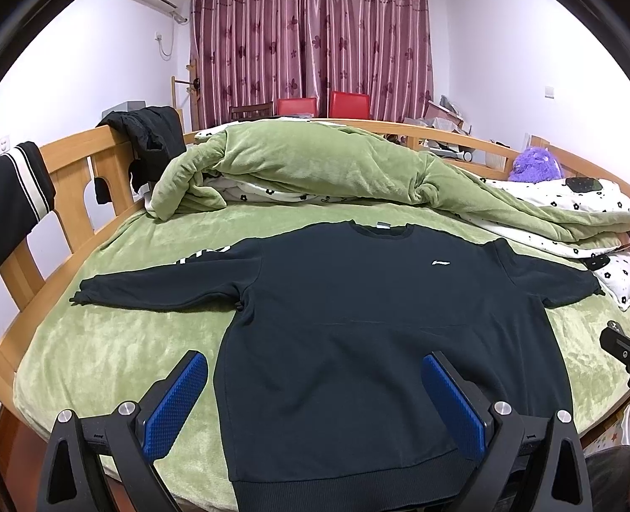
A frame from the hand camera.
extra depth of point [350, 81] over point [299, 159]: 129.5 cm
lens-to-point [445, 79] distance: 198.7 cm
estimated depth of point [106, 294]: 41.4 cm
